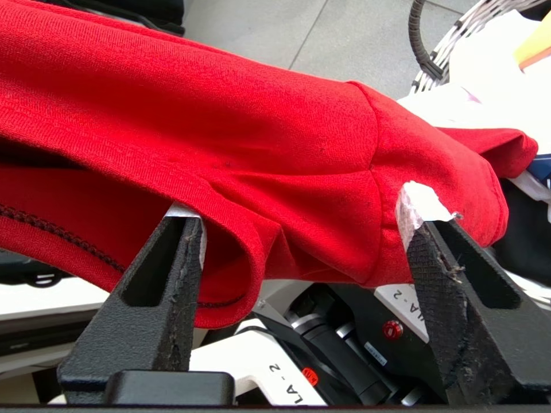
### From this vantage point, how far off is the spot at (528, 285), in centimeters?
37.9 centimeters

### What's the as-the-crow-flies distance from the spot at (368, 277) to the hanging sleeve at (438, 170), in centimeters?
6.9 centimeters

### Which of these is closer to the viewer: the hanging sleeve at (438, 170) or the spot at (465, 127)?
the hanging sleeve at (438, 170)

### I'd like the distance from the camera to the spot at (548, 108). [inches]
14.3 inches

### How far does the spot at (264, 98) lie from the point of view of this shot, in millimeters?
143 millimeters

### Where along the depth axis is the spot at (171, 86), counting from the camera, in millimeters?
127 millimeters

